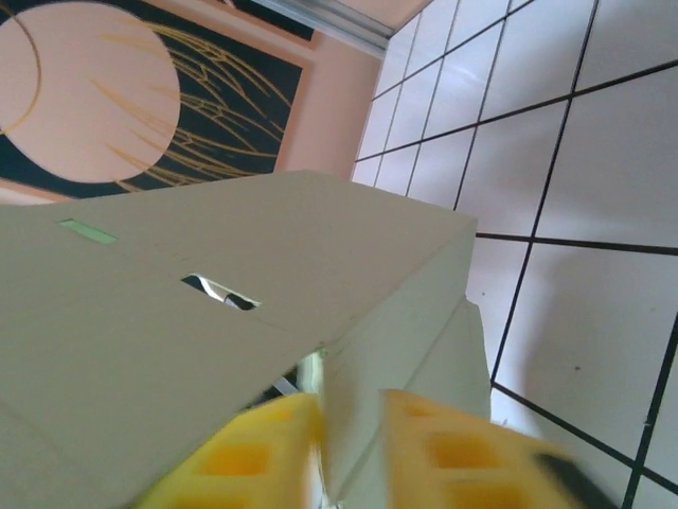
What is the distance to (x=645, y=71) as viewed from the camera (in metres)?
0.234

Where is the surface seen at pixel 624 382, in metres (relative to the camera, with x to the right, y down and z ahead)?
(0.140, 0.060, 0.202)

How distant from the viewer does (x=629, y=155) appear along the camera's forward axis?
0.229 metres

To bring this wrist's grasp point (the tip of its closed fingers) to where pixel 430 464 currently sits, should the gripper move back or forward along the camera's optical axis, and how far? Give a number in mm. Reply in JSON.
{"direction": "back", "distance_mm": 31}

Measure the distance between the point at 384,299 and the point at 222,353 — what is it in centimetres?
4.1

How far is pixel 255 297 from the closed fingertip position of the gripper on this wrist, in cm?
3.4

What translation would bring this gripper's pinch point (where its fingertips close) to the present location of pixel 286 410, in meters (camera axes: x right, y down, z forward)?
(-0.012, -0.005, -0.013)

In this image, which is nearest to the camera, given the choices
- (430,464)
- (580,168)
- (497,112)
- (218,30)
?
(430,464)

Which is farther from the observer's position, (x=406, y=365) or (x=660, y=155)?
(x=660, y=155)

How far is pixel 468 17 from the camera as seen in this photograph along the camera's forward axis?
1.424 ft

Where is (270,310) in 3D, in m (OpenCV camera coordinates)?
(-0.015, 0.011, 0.094)

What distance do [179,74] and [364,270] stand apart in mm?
645

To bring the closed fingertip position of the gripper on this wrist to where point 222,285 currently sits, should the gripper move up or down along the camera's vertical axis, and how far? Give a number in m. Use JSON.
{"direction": "up", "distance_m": 0.028}

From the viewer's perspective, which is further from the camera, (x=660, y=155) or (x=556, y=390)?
(x=556, y=390)

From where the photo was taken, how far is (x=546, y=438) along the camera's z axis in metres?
0.234

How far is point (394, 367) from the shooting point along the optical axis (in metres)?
0.117

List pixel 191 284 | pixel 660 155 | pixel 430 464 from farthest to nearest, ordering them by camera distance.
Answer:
pixel 660 155
pixel 191 284
pixel 430 464

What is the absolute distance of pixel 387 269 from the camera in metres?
0.117

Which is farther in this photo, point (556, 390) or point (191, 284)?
point (556, 390)

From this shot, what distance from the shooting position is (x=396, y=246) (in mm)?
134

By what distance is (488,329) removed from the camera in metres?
0.297

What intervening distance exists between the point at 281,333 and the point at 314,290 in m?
0.019

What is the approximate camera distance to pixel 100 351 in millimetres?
75

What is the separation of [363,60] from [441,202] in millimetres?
435

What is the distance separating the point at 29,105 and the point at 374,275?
2.244ft

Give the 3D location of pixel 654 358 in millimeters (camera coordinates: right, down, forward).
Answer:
(147, 47, 193)
